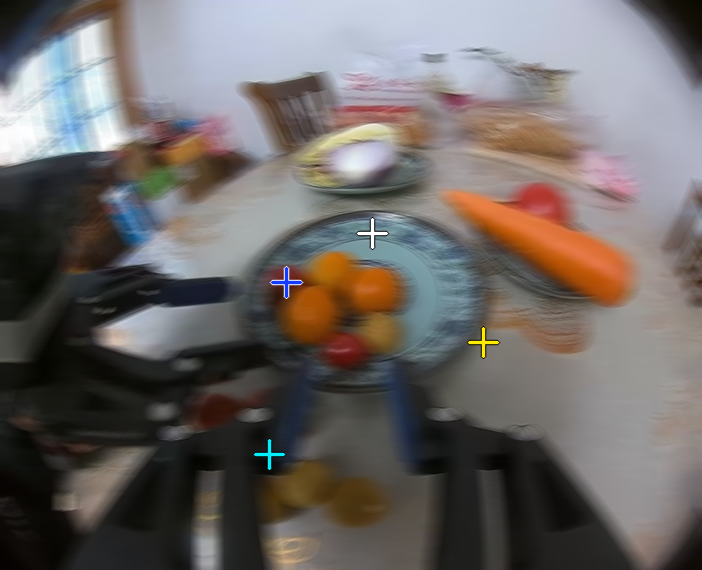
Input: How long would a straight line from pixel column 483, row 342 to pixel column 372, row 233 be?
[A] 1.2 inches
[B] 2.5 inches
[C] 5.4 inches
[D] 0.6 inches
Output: C
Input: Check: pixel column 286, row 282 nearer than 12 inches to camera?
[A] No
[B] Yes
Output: B
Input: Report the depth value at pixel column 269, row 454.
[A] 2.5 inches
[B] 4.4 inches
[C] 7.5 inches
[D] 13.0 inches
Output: A
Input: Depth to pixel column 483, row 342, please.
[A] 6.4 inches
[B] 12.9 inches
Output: A
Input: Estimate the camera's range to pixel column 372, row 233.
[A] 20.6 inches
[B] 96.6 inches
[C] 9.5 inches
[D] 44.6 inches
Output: C
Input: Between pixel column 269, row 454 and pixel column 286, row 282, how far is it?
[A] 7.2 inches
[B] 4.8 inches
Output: B
